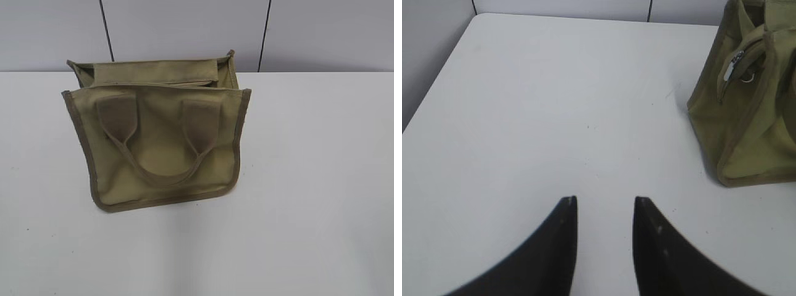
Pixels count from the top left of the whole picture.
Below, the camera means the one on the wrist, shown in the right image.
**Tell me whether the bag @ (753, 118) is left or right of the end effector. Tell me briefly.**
Easy: right.

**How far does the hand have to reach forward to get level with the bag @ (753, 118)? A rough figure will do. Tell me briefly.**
Something like 23 cm.

